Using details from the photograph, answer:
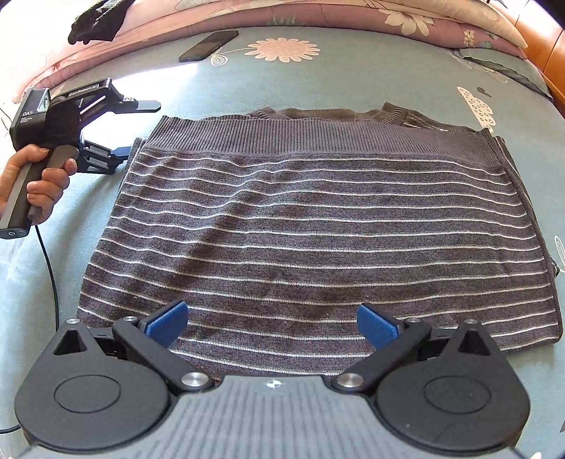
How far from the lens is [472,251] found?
7.86 inches

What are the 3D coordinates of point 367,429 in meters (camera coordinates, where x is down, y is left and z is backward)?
(0.037, -0.019, -0.041)

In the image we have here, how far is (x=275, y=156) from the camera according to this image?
0.27 m

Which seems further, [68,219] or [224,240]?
[68,219]

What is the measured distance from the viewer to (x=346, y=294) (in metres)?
0.20

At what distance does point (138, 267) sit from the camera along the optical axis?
219mm

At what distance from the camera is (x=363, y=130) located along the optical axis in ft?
0.90

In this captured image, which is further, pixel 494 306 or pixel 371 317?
pixel 494 306

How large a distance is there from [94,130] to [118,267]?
1.064 feet

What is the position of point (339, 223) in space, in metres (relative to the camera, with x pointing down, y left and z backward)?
(-0.018, -0.058, -0.228)

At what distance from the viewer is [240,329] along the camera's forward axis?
0.20 m

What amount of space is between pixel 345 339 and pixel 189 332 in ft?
0.42

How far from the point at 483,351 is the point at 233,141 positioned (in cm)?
29.0

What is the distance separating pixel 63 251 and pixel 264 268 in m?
0.26

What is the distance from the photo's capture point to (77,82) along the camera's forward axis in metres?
0.53

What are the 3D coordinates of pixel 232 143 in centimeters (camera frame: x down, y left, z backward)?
(-11.1, 4.8, -27.8)

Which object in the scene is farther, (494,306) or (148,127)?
(148,127)

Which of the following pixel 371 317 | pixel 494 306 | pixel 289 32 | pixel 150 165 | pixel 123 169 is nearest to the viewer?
pixel 371 317

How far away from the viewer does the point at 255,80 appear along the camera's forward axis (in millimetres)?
365

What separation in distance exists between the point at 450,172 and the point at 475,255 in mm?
95

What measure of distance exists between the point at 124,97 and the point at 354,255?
0.28 m

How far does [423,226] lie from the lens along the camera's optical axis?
0.22 m

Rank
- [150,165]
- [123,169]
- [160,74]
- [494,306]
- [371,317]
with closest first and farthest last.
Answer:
[371,317]
[494,306]
[150,165]
[123,169]
[160,74]
